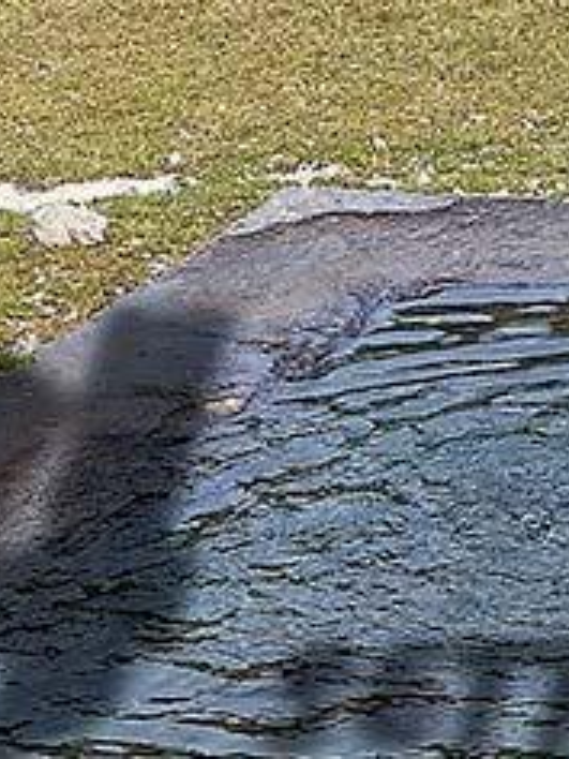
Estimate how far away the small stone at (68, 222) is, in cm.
1173.4
